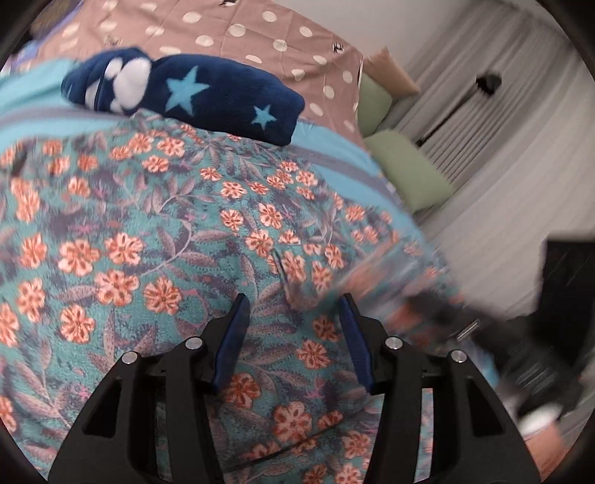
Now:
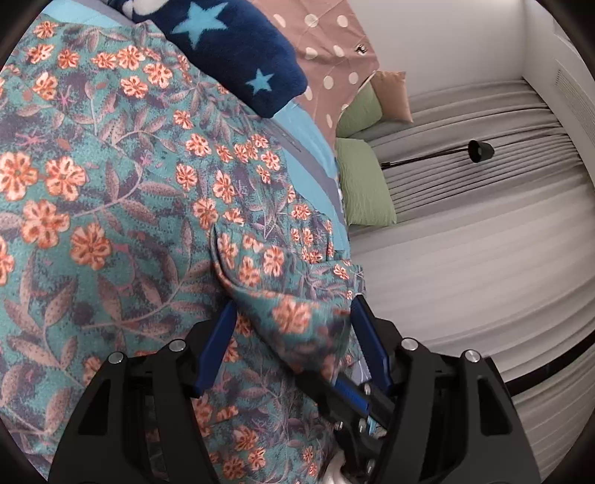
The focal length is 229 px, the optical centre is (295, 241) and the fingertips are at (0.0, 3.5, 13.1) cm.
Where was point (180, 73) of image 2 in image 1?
[190, 139]
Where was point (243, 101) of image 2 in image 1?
[257, 139]
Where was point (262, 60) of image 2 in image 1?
[253, 97]
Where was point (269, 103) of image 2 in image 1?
[281, 131]
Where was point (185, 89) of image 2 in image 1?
[201, 150]
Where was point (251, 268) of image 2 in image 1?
[321, 269]
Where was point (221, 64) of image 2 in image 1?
[222, 117]
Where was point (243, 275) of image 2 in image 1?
[317, 278]
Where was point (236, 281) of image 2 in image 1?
[311, 290]
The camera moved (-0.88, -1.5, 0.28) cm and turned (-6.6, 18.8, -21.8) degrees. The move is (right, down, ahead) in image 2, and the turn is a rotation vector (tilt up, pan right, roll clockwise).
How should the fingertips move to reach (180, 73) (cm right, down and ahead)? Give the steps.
In image 1: (190, 139)
Lens distortion: too large to triangulate
Estimated depth ~ 11.8 cm
Right of the camera ~ -8.5 cm
Down from the camera ~ -12.4 cm
Offset = (right, down, depth) - fingertips = (-8.5, -12.4, 11.8) - (0.0, 3.5, 13.1) = (-8.5, -15.9, -1.3) cm
Between the fingers? no
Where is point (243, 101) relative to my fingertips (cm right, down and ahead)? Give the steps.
In image 1: (257, 139)
Lens distortion: too large to triangulate
Estimated depth ~ 19.8 cm
Right of the camera ~ -5.4 cm
Down from the camera ~ -14.4 cm
Offset = (right, down, depth) - fingertips = (-5.4, -14.4, 19.8) - (0.0, 3.5, 13.1) = (-5.4, -17.9, 6.7) cm
Between the fingers? no
